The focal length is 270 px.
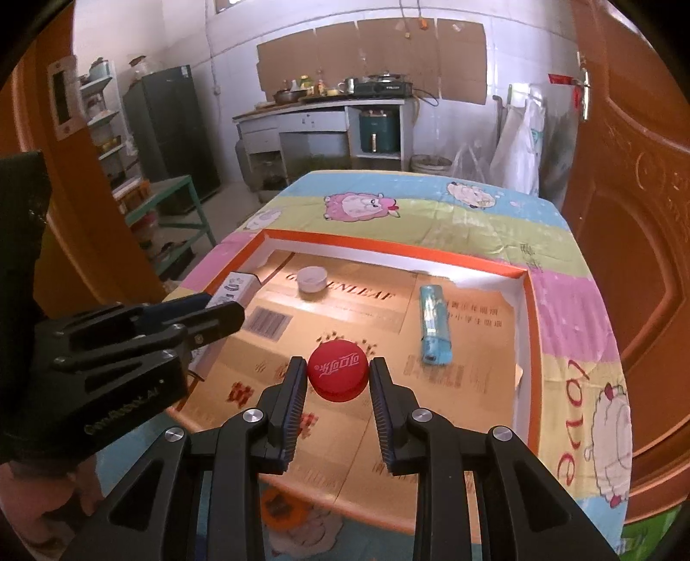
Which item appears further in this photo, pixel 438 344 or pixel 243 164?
pixel 243 164

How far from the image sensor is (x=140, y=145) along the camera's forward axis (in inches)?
63.07

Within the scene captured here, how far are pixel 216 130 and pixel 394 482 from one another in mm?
3021

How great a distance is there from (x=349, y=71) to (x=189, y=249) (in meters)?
1.718

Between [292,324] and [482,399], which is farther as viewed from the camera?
[292,324]

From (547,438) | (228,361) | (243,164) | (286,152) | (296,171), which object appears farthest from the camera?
(243,164)

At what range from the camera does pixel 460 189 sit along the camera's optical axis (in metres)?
0.419

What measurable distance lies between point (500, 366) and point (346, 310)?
141mm

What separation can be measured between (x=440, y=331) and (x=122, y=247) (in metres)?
0.340

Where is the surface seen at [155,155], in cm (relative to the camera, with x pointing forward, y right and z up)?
(168.1, -163.0, 123.3)

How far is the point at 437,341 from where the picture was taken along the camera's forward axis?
0.615 ft

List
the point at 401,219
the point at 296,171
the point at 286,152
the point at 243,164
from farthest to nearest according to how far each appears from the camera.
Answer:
the point at 243,164 > the point at 296,171 > the point at 286,152 > the point at 401,219

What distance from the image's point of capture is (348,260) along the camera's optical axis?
0.961 feet

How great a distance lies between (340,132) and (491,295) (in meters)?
1.748

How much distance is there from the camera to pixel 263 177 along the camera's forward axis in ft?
6.290

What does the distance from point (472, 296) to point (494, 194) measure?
0.296 meters

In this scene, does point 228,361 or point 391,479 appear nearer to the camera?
point 391,479

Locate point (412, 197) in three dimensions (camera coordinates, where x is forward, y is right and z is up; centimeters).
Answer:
(40.1, 11.7, 15.8)

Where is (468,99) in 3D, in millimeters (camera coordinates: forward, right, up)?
(1304, 877, 1344)

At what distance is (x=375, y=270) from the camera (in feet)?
0.907

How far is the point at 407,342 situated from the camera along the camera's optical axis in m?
0.206

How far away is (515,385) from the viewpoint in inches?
6.43

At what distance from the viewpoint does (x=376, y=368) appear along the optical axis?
0.113 meters
